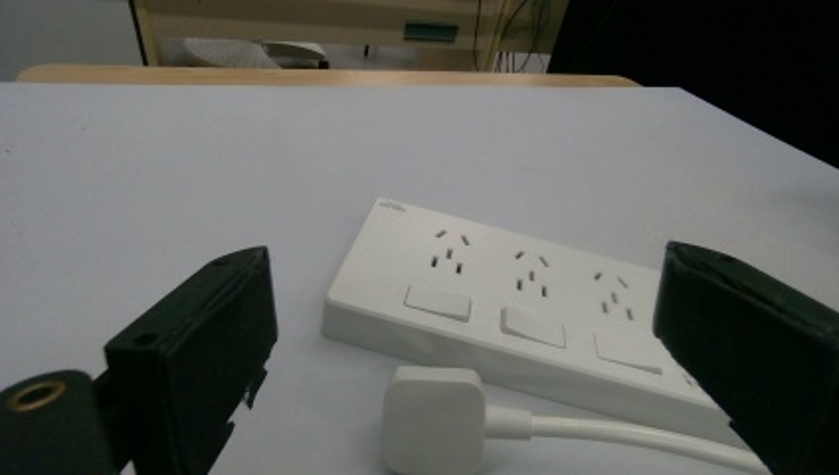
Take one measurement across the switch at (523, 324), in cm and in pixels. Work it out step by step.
Physical size ≈ 3.1 cm
Opposite edges: (500, 318), (565, 335)
Apparent size = √((565 - 500)² + (335 - 318)²) = 67 px
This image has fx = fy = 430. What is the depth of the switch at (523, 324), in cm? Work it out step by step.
Distance from the camera = focal length · physical size / apparent size = 430 · 3.1 / 67 = 19.9 cm
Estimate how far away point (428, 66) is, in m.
1.921
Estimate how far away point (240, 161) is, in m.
0.296
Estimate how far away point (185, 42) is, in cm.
157.5
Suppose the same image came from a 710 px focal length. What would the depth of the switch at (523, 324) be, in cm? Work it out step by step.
Distance from the camera = focal length · physical size / apparent size = 710 · 3.1 / 67 = 32.9 cm
